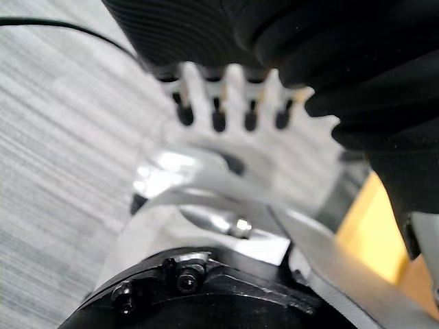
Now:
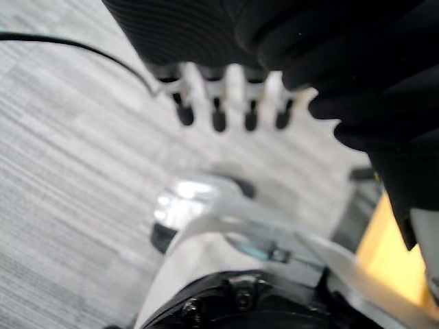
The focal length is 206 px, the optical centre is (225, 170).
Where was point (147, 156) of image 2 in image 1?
[133, 125]
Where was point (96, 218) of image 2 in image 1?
[79, 187]
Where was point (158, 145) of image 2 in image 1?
[144, 114]
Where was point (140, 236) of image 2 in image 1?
[125, 207]
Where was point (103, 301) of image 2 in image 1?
[87, 268]
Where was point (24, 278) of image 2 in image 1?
[6, 244]
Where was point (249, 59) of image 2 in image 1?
on the gripper
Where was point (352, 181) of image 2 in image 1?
[341, 162]
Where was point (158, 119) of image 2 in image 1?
[144, 86]
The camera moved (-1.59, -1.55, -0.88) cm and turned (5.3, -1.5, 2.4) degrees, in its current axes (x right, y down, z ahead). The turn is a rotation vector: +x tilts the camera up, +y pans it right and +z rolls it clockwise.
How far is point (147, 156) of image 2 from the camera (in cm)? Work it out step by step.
Same point in image 1: (133, 125)
Lens distortion: small
Corrected for the turn = (133, 125) rotated by (-5.3, 1.5, -2.4) degrees = (139, 149)
Disparity in x = 139 - 147 = -8 px, too small to triangulate
Depth ~ 49.4 cm
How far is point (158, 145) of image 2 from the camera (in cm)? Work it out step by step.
Same point in image 1: (144, 114)
Lens distortion: small
Corrected for the turn = (144, 114) rotated by (-5.3, 1.5, -2.4) degrees = (150, 138)
Disparity in x = 150 - 158 = -8 px, too small to triangulate
Depth ~ 49.9 cm
